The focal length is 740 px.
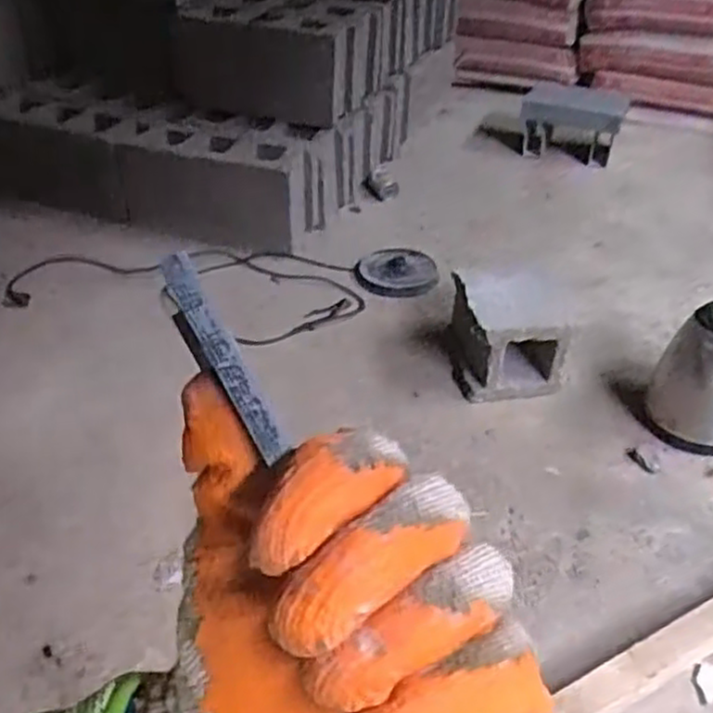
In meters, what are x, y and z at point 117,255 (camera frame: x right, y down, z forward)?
(-0.482, -0.204, 1.504)

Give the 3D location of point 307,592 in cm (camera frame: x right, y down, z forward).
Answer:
(-1.2, 5.7, 17.9)

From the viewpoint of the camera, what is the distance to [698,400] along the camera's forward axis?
108.3 centimetres

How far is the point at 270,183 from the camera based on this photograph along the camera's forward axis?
1491 millimetres

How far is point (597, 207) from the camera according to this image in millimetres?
1751

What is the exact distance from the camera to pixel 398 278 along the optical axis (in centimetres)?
147.4

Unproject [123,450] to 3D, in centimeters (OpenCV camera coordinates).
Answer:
(-33.7, 13.6, 108.0)

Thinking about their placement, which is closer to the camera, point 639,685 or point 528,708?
point 528,708

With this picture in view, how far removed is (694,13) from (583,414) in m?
1.598

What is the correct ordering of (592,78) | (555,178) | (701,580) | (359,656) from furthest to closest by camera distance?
(592,78), (555,178), (701,580), (359,656)

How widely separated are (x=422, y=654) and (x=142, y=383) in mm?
1068

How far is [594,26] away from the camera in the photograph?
2301mm

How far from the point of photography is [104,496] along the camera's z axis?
3.325ft

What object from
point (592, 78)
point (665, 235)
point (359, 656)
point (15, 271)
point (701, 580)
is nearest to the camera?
point (359, 656)

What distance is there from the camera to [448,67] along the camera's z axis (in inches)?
89.82

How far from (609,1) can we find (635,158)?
624 mm

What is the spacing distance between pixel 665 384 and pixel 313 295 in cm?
68.0

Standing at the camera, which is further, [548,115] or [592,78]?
[592,78]

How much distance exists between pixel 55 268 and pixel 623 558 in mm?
1138

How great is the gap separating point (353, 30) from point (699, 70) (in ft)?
4.004

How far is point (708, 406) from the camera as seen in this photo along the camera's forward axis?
3.548 feet

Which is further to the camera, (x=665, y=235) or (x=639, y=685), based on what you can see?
(x=665, y=235)

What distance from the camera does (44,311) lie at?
1.383 meters
